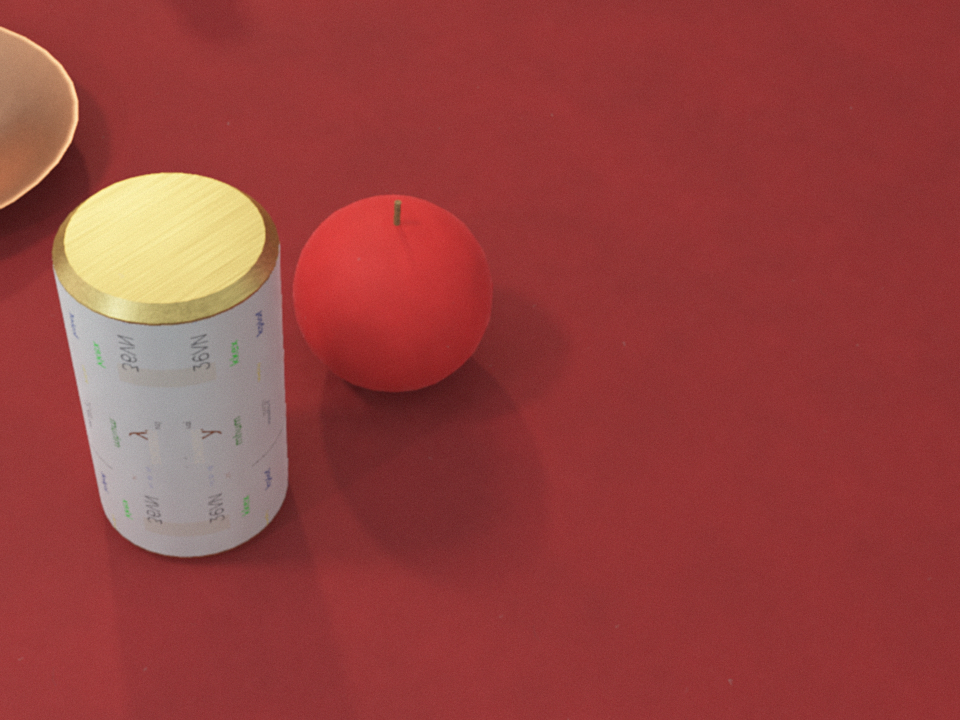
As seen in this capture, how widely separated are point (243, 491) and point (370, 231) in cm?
10.6

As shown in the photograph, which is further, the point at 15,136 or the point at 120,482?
the point at 15,136

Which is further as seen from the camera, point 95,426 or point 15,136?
point 15,136

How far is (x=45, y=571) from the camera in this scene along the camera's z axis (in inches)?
17.68

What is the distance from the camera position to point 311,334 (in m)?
0.488

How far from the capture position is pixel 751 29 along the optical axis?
2.375ft

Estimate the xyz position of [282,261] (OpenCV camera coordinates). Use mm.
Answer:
(-85, -42, 565)

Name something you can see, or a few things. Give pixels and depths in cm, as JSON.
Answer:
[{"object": "can", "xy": [178, 359], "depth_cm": 38.2}]

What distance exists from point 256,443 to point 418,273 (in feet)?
0.290

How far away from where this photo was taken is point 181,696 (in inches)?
16.59

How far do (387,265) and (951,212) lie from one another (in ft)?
0.994

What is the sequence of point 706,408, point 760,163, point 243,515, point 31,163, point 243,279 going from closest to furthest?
point 243,279 < point 243,515 < point 706,408 < point 31,163 < point 760,163

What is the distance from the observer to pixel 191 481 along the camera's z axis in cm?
42.3

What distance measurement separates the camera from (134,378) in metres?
0.388

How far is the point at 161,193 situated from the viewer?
403 mm

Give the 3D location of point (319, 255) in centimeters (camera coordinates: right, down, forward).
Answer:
(-5.9, -3.8, 48.1)

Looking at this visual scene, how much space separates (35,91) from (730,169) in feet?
1.077

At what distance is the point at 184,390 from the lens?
39.2cm
